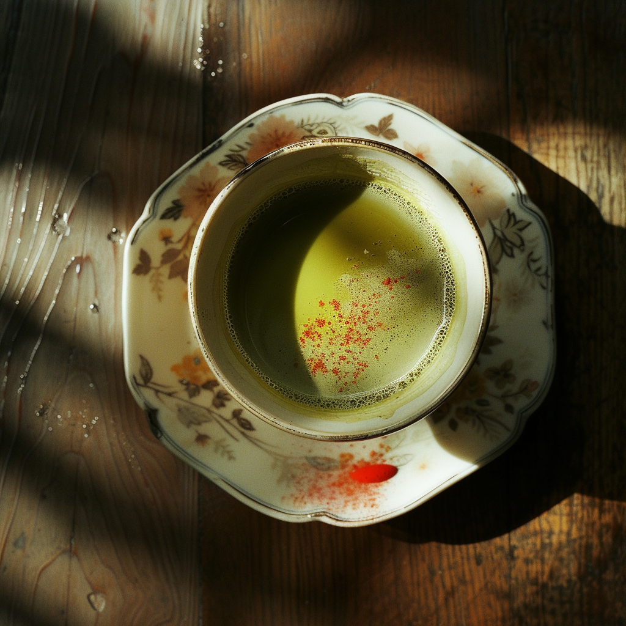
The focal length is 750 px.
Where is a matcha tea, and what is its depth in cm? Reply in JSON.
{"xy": [338, 291], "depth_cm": 25.0}
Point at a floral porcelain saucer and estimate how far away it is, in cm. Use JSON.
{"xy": [326, 463], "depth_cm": 24.4}
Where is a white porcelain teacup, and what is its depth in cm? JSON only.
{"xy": [338, 287], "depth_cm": 25.0}
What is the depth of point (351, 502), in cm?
24.1
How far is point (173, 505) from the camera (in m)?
0.260
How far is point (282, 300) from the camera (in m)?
0.251
